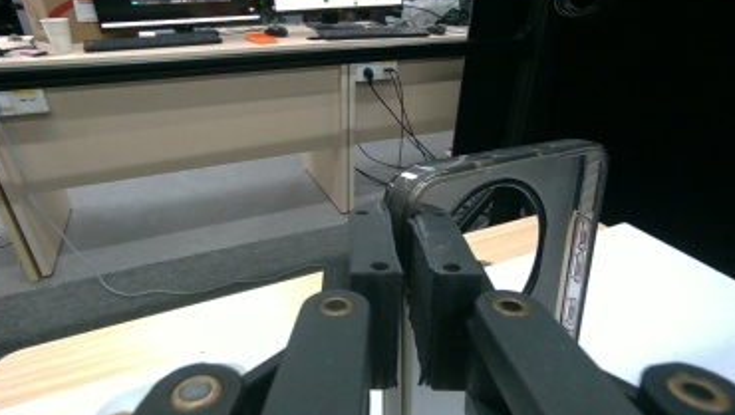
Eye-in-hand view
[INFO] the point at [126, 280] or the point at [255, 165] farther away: point at [255, 165]
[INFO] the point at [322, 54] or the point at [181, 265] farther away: point at [181, 265]
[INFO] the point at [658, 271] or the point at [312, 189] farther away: point at [312, 189]
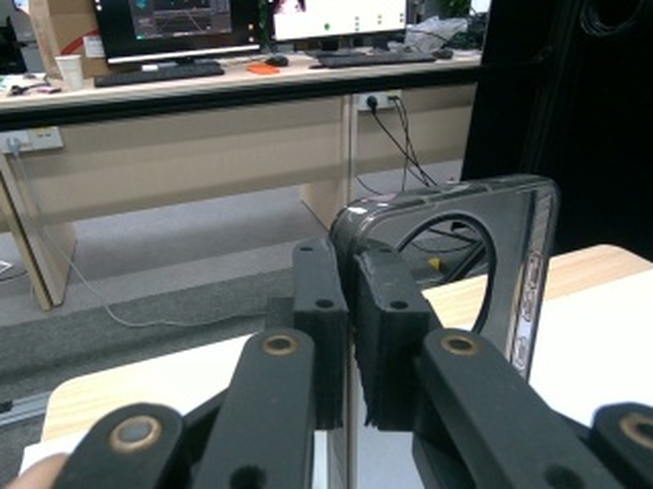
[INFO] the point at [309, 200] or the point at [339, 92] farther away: point at [309, 200]
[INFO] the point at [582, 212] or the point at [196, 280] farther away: point at [196, 280]
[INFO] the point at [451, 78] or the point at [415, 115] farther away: point at [415, 115]
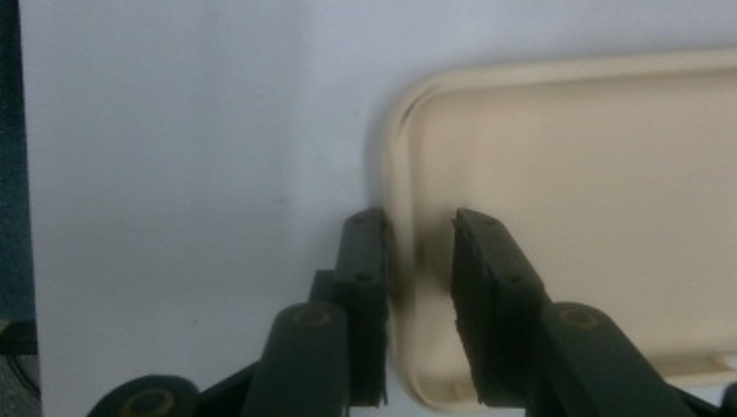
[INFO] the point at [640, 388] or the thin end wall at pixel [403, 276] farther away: thin end wall at pixel [403, 276]
